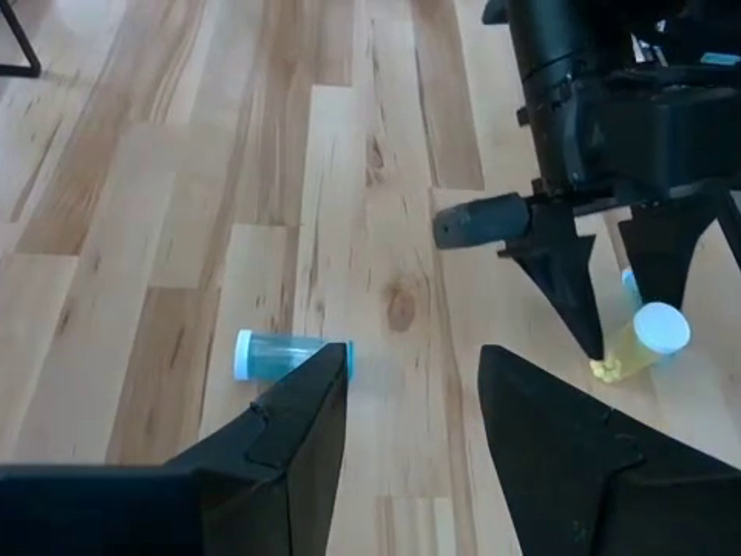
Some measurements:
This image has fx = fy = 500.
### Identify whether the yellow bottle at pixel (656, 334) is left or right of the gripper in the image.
right

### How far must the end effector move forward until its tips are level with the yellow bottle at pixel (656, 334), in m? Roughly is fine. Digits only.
0.13

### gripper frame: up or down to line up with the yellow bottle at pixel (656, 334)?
down

